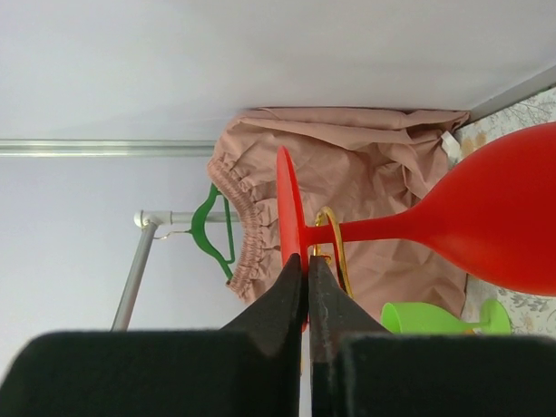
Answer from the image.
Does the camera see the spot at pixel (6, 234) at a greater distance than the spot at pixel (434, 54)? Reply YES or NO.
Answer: YES
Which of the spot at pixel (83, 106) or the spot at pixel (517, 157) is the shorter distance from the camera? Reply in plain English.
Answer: I'd say the spot at pixel (517, 157).
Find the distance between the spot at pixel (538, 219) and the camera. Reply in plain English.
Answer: 0.136 metres or so.
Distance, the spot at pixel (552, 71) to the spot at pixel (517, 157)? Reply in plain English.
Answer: 0.422 metres or so.
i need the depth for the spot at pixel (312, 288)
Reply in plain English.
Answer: 0.106 metres.
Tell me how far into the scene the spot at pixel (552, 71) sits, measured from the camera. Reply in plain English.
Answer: 0.455 metres, roughly.
